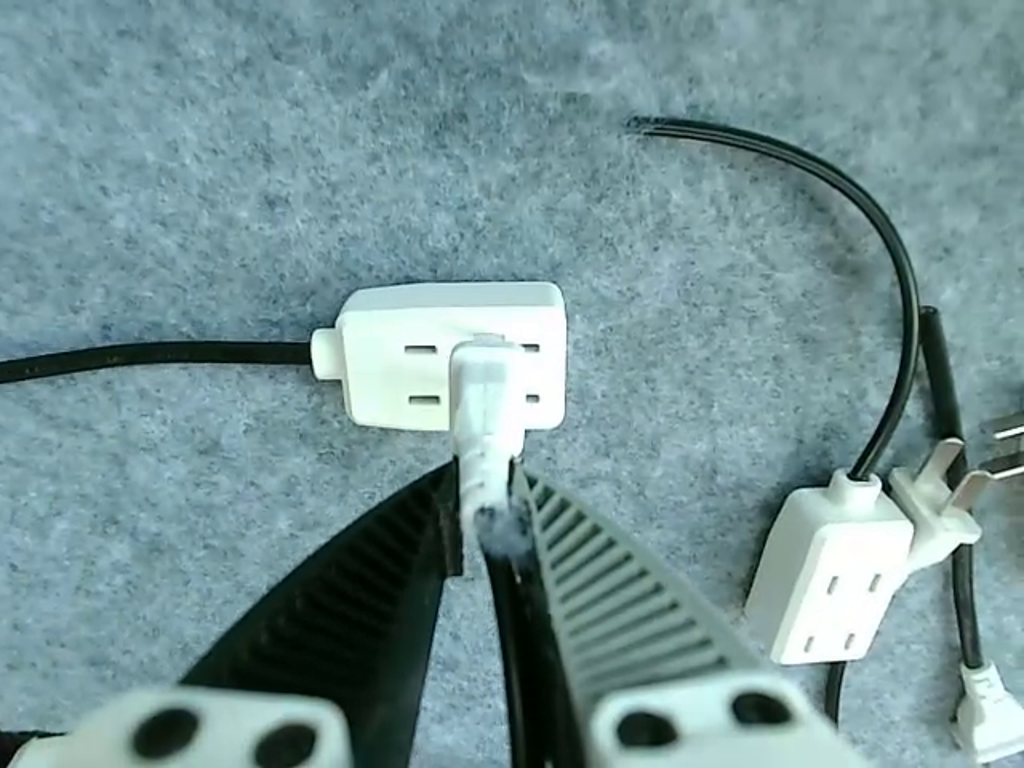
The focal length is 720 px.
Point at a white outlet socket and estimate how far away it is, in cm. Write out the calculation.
Location: (386, 357)
Edge pixels: (438, 284), (440, 431)
Size in pixels = sqrt((440 - 438)**2 + (431 - 284)**2) = 147 px
Physical size ~ 3.3 cm
Distance from the camera = focal length * physical size / size in pixels = 720 * 3.3 / 147 = 16.2 cm
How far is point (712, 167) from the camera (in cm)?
15.9
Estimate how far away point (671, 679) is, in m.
0.083
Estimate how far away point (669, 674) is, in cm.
8.4
